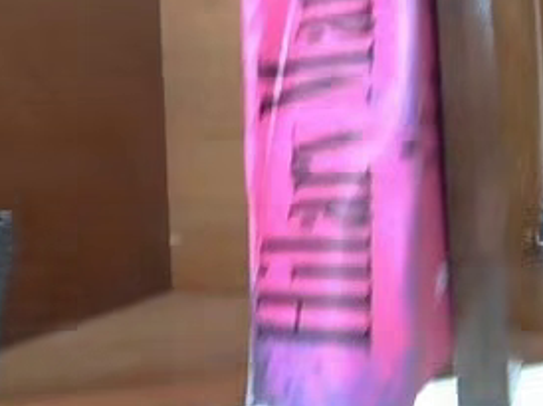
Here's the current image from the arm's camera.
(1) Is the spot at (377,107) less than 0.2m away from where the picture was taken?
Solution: Yes.
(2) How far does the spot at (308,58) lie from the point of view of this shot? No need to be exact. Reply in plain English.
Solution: About 0.11m.
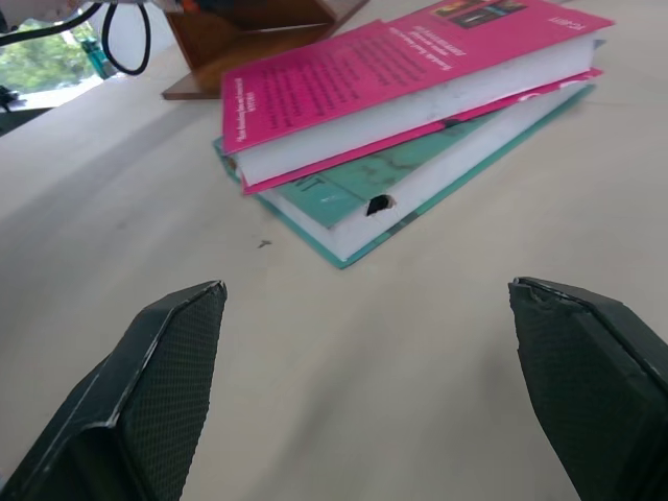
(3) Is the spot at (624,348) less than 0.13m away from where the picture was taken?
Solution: Yes.
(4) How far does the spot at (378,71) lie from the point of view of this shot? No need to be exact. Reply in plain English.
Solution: About 0.26m.
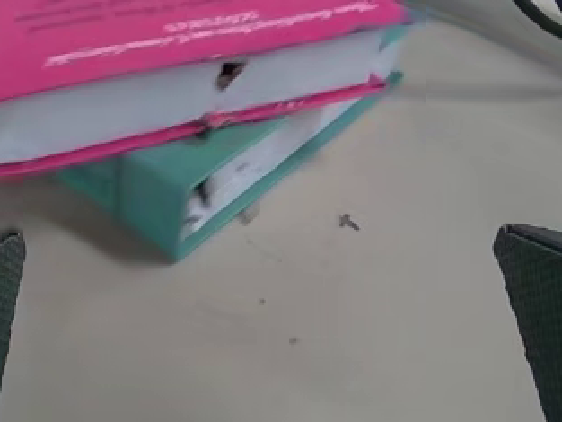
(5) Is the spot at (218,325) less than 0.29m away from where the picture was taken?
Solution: Yes.
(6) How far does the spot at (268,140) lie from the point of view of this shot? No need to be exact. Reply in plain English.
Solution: About 0.24m.
